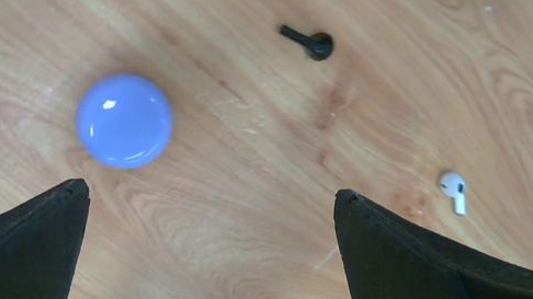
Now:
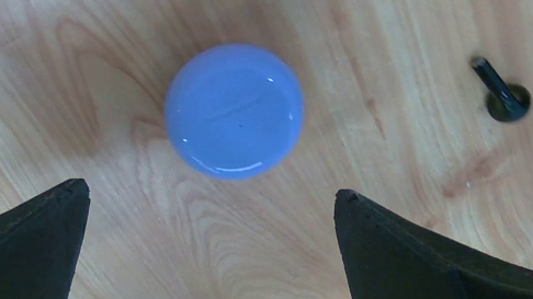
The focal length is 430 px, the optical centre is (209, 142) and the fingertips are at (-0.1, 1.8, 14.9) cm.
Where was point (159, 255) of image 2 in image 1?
[126, 248]
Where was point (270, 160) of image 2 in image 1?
[160, 143]
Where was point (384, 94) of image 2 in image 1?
[229, 73]
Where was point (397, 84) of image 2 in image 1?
[234, 64]
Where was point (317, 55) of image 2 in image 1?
[168, 66]
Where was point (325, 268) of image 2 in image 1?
[258, 218]
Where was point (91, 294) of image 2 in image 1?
[87, 295]
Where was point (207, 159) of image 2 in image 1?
[117, 155]
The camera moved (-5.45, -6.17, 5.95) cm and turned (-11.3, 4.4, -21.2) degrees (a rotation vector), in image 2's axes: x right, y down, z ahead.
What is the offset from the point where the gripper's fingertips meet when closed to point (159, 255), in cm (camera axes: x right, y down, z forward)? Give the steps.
In image 1: (126, 248)
Lens distortion: small
Corrected for the turn = (126, 248) rotated by (11.3, -4.4, 21.2) degrees = (76, 121)
Disparity in y = 121 − 255 = -134 px
Pixels from centre = 121 − 142 = -21 px
Depth = (focal length × move down − pixels from centre × move ahead) / disparity = (430 × (-6.17) − (-21) × 5.95) / (-134) = (-2653.1 − (-124.95)) / (-134) = -2528.15 / (-134) = 18.9 cm
Right of the camera = (x − centre x) × depth / focal length = (159 − 209) × 18.9 / 430 = -2.2 cm
Down from the camera = (y − centre y) × depth / focal length = (255 − 142) × 18.9 / 430 = 5.0 cm
Offset = (right, down, depth) − fingertips = (-2.2, 5.0, 18.9) − (-0.1, 1.8, 14.9) = (-2.1, 3.2, 4.0) cm
Would the fingertips close on that exact spot? no
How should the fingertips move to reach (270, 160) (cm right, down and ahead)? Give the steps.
In image 1: (160, 143)
Lens distortion: small
Corrected for the turn = (160, 143) rotated by (11.3, -4.4, 21.2) degrees = (144, 34)
Disparity in x = 144 − 270 = -126 px
Pixels from centre = 144 − 209 = -65 px
Depth = (focal length × move right − pixels from centre × move ahead) / disparity = (430 × (-5.45) − (-65) × 5.95) / (-126) = (-2343.5 − (-386.75)) / (-126) = -1956.75 / (-126) = 15.5 cm
Right of the camera = (x − centre x) × depth / focal length = (270 − 209) × 15.5 / 430 = 2.2 cm
Down from the camera = (y − centre y) × depth / focal length = (160 − 142) × 15.5 / 430 = 0.6 cm
Offset = (right, down, depth) − fingertips = (2.2, 0.6, 15.5) − (-0.1, 1.8, 14.9) = (2.3, -1.2, 0.6) cm
Would the fingertips close on that exact spot? maybe
